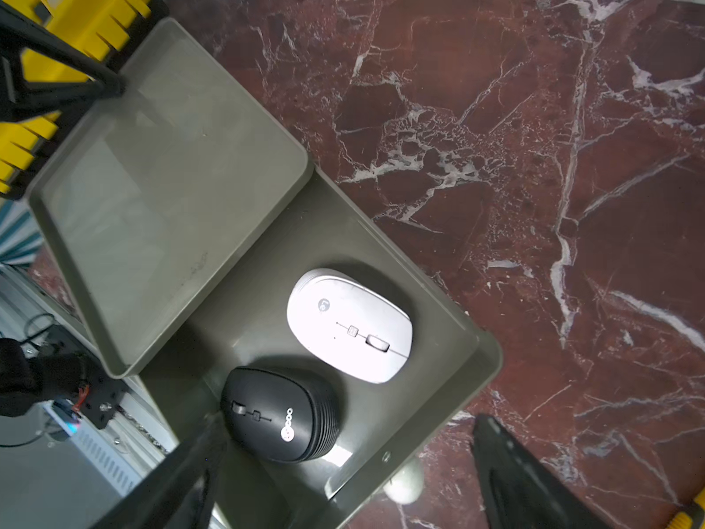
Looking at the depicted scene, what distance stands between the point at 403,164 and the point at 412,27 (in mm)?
196

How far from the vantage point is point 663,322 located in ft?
0.997

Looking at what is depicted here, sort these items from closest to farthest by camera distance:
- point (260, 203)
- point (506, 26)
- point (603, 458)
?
point (260, 203) < point (603, 458) < point (506, 26)

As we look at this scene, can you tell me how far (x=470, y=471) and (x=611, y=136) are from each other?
0.383 meters

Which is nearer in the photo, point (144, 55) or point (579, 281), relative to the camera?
point (144, 55)

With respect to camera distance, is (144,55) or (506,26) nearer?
(144,55)

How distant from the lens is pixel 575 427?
0.311 m

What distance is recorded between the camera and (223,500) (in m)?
0.198

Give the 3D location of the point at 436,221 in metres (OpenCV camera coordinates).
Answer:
(0.105, -0.050, 0.378)

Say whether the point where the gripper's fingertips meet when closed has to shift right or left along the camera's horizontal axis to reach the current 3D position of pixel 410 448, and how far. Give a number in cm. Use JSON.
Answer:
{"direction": "right", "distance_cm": 3.6}

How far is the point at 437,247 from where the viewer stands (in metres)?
0.373

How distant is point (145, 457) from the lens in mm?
427

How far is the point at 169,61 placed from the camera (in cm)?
24.1

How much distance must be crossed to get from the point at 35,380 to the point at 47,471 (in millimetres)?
186

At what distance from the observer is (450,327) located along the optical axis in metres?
0.225

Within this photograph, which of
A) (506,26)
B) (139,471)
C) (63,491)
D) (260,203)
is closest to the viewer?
(260,203)

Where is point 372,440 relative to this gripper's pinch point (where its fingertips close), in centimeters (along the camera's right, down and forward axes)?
(1.6, 7.7, 13.5)

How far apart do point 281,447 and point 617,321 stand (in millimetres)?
347

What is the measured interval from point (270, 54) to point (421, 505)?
63.4cm

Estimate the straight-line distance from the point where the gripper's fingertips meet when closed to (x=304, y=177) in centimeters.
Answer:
14.5

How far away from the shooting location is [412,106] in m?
0.409

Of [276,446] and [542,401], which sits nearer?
[276,446]

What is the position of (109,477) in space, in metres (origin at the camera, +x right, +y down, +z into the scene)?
(-0.361, 0.294, 0.435)

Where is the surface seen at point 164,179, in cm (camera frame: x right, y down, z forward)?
(-14.6, -6.1, 22.6)

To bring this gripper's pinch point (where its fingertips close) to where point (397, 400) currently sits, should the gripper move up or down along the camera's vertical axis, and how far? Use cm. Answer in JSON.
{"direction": "down", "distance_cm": 4.8}

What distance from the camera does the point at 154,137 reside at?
9.25 inches

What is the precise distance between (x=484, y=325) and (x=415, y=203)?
162mm
